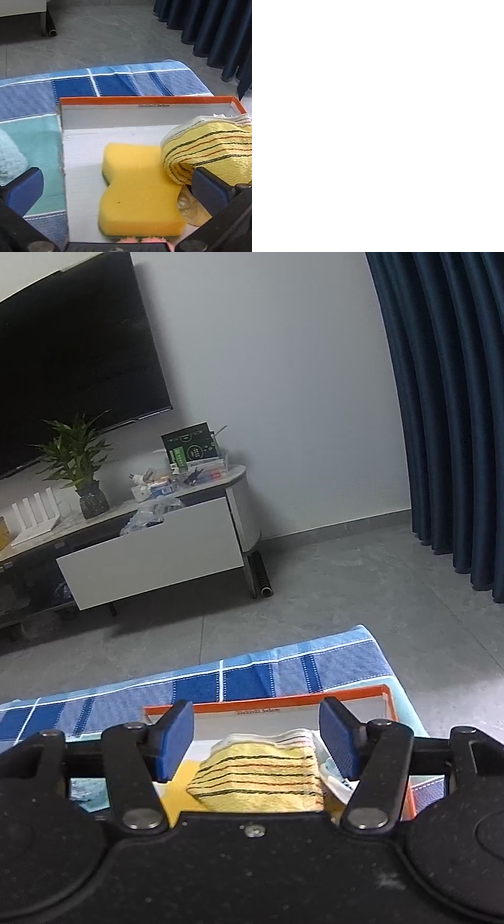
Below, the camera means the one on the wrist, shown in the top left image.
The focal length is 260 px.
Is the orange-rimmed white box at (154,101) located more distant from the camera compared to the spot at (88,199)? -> yep
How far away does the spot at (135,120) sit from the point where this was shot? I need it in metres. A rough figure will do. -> Around 0.31 m.
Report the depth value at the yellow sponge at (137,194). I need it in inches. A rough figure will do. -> Approximately 7 in.
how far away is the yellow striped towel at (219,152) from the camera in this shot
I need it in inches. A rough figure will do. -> Close to 7 in.
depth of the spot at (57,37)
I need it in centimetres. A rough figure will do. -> 117 cm.
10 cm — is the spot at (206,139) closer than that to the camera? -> nope
